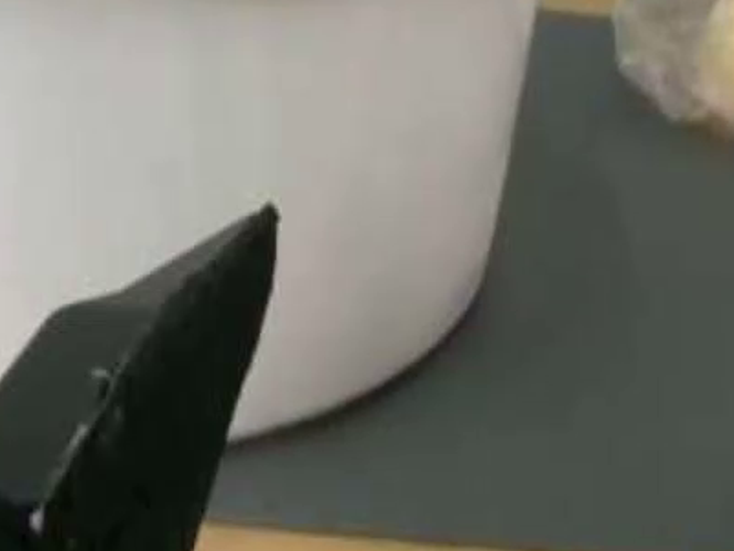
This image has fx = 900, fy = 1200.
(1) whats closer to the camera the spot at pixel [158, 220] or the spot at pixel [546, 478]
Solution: the spot at pixel [158, 220]
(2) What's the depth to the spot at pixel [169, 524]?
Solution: approx. 10.6cm
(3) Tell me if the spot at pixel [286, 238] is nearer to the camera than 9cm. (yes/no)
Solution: no
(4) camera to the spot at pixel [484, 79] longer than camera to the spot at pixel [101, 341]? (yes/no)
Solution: yes
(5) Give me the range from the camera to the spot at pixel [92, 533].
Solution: approx. 9.0cm
